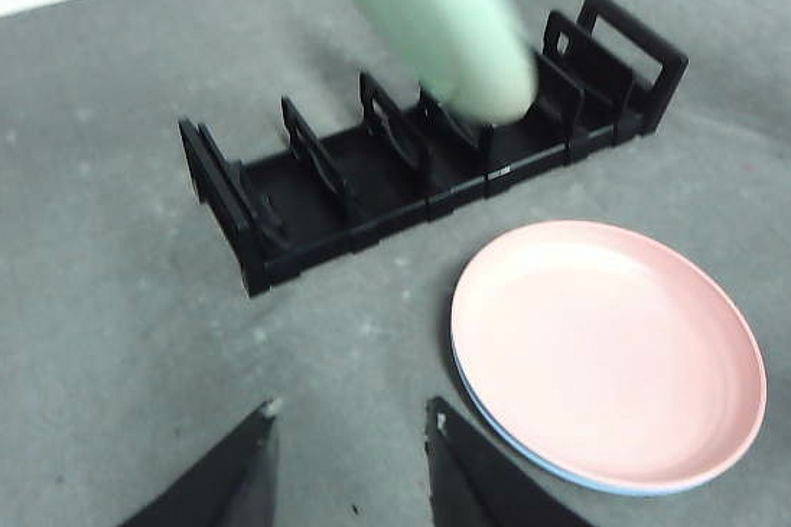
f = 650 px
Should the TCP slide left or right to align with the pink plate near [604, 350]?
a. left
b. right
b. right
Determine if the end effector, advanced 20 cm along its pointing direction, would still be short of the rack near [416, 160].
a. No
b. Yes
b. Yes
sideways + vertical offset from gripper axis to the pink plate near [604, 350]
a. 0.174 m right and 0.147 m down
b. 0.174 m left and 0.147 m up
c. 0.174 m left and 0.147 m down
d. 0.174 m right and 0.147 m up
a. 0.174 m right and 0.147 m down
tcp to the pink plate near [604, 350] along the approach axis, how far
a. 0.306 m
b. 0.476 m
a. 0.306 m
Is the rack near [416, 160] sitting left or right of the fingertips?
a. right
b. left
a. right
